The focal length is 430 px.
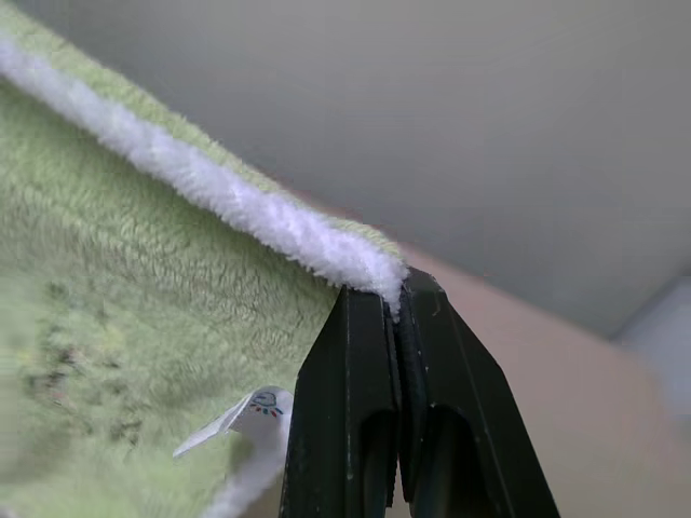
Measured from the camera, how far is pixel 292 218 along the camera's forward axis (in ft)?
0.265

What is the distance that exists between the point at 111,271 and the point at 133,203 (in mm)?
20

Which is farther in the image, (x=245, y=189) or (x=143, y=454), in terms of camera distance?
(x=143, y=454)

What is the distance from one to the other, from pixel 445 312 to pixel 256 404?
0.046m

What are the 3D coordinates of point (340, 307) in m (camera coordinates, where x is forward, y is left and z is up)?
(0.077, 0.000, -0.009)

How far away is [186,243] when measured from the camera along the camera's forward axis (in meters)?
0.096

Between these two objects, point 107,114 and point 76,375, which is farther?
point 76,375

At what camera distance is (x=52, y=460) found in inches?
5.21

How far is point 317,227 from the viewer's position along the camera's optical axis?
0.082 metres

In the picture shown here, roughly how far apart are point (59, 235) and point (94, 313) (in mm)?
25

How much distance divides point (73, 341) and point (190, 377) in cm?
3.8

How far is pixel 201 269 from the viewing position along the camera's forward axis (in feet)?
0.320

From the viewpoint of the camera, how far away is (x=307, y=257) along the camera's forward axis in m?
0.082

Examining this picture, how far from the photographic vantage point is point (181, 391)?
0.373 ft

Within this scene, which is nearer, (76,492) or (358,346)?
(358,346)

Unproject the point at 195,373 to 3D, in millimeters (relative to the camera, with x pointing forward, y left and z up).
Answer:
(110, 37, -30)

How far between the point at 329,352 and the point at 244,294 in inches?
1.35

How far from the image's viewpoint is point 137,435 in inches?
4.88

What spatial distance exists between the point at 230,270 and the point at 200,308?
0.048 ft

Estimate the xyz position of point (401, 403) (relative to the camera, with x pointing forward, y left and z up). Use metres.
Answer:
(0.065, -0.009, -0.022)

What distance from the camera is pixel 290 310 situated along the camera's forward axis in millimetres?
95
